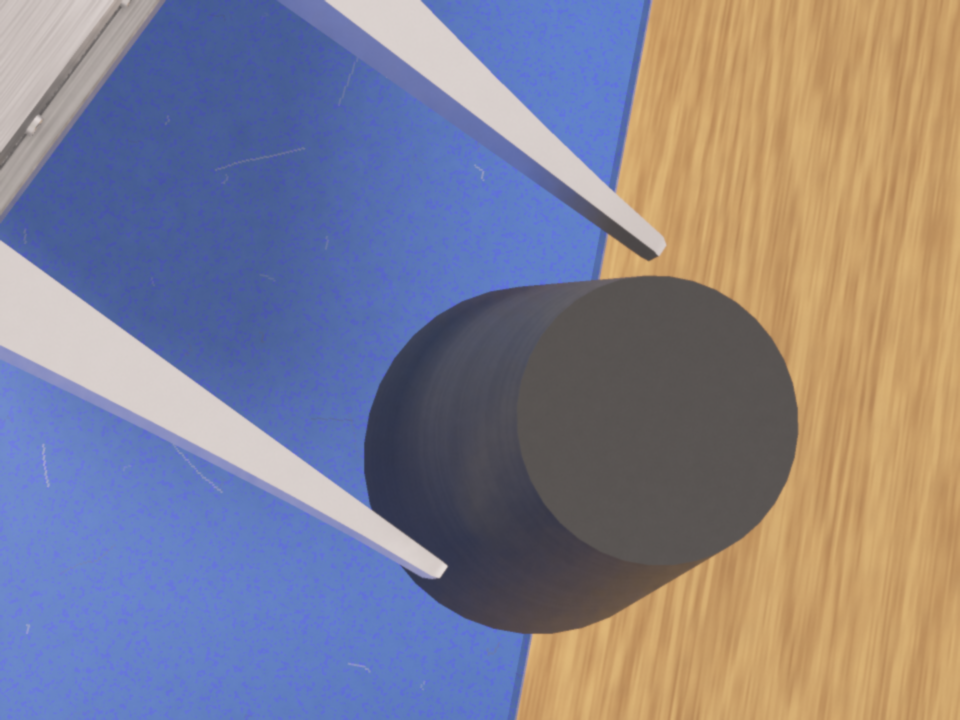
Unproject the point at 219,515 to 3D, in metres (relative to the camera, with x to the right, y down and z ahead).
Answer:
(-0.077, 0.046, 0.847)

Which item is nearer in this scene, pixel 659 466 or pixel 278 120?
pixel 659 466

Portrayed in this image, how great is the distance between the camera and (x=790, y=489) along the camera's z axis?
6.155ft

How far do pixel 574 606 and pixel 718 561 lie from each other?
4.061 feet

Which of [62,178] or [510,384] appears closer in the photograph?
[510,384]

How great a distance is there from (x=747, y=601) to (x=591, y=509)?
4.245 feet

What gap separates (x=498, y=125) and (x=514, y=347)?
0.203 ft

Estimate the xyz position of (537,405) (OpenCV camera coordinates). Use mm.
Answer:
(11, 9, 565)

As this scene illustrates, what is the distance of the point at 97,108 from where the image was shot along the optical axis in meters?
0.902

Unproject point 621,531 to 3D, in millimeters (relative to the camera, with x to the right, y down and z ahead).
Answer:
(28, 34, 566)

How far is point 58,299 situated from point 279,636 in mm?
258

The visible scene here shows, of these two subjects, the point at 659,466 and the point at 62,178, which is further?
the point at 62,178

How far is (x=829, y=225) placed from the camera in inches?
77.00

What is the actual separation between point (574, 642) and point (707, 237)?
305 mm

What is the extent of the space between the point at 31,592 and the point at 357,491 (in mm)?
100

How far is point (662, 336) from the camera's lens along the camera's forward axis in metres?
0.571

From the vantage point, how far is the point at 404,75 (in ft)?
2.047

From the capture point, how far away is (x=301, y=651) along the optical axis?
83.0cm

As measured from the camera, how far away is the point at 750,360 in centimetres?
57.5

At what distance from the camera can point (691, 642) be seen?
183.2 cm

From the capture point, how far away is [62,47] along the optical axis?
598 mm
